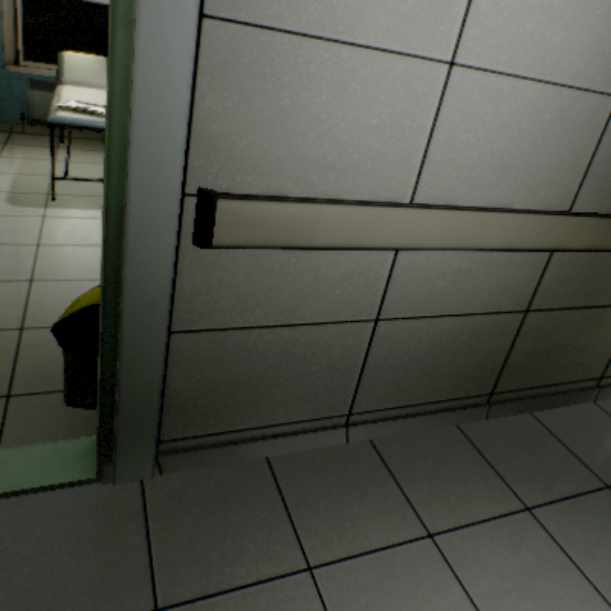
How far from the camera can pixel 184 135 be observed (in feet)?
4.21

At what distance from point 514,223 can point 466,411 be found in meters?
1.03

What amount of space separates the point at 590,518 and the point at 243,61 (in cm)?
227

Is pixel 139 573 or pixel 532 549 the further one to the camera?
pixel 532 549

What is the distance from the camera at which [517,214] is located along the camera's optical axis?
1.90 meters

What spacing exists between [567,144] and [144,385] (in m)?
1.82

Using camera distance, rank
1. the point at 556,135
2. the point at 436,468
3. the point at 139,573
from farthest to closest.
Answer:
1. the point at 436,468
2. the point at 556,135
3. the point at 139,573

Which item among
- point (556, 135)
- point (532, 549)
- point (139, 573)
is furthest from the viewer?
point (532, 549)

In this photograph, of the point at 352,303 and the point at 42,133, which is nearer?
the point at 352,303

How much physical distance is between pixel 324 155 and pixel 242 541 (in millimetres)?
1345

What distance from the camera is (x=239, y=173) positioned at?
4.71 feet

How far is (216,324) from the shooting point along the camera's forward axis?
67.1 inches

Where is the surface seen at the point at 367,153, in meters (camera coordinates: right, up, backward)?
(0.20, 0.50, -1.56)

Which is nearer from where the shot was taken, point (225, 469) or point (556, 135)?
point (556, 135)

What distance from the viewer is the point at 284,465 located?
2.12 metres

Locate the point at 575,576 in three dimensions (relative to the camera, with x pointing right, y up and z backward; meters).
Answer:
(0.99, -0.97, -1.97)

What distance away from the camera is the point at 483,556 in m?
1.96

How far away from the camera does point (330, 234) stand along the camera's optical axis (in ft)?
5.33

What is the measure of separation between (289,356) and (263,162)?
2.57ft

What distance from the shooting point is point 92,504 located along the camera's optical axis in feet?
5.91

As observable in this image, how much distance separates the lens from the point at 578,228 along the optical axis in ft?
6.83

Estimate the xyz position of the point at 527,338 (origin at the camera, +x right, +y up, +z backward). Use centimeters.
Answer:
(107, -14, -243)

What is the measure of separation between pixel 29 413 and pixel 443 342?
178 centimetres
